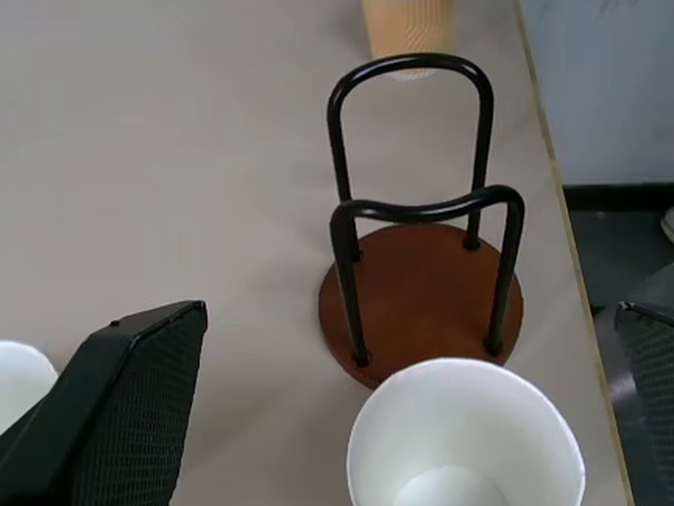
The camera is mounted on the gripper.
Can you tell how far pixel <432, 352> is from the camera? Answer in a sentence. Pixel <432, 352> has a depth from the camera of 0.295 metres.
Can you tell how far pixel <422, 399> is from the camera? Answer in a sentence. Pixel <422, 399> has a depth from the camera of 0.221 metres.
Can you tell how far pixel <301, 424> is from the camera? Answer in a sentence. Pixel <301, 424> has a depth from the camera of 0.288 metres.
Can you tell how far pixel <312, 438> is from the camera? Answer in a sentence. Pixel <312, 438> has a depth from the camera of 0.283 metres.
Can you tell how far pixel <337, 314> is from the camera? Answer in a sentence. Pixel <337, 314> has a depth from the camera of 0.317 metres.
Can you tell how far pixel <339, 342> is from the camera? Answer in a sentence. Pixel <339, 342> has a depth from the camera of 0.306 metres.
